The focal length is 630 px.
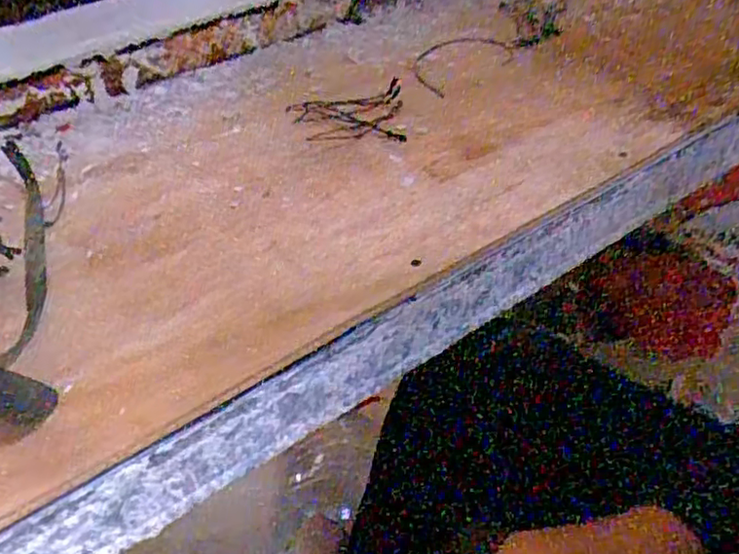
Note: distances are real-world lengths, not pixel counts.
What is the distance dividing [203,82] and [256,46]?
90 millimetres

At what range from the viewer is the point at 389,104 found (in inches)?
24.81

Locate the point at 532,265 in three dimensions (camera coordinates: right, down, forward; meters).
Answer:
(0.138, -0.010, 0.530)

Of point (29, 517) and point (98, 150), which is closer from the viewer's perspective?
point (29, 517)

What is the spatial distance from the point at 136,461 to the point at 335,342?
0.461ft

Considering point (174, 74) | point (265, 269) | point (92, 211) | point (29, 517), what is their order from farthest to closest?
point (174, 74) > point (92, 211) > point (265, 269) > point (29, 517)

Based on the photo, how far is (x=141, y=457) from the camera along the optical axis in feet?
1.189

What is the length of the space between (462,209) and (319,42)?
1.321ft

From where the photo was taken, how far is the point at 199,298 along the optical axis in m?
0.438

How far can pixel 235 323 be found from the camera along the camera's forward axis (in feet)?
1.377

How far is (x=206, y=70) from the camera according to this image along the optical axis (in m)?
0.723

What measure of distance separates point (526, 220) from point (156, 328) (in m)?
0.286

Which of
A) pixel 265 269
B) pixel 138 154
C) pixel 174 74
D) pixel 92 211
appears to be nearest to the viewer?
pixel 265 269

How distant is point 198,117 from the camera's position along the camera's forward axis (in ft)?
2.107

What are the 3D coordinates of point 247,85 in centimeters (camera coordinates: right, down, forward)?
(-13.6, -21.5, 69.9)

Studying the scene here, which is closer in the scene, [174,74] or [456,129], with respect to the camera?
[456,129]

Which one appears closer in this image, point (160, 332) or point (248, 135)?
point (160, 332)

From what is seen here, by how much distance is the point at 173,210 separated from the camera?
526 millimetres

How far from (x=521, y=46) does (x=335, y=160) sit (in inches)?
13.06

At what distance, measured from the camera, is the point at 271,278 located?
17.78 inches

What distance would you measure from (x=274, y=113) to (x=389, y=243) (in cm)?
25.3

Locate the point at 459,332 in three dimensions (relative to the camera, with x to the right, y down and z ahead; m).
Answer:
(0.073, 0.045, 0.511)

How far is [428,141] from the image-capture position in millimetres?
588
